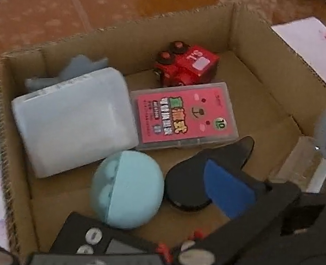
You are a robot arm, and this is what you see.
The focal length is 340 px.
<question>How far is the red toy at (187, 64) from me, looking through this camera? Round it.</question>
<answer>31 cm</answer>
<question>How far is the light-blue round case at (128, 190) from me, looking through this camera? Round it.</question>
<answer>23 cm</answer>
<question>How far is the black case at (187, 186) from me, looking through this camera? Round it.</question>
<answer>25 cm</answer>
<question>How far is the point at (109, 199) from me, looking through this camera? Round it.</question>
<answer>23 cm</answer>
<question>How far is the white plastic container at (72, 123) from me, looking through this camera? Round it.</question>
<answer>24 cm</answer>
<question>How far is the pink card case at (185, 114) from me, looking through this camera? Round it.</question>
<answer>29 cm</answer>
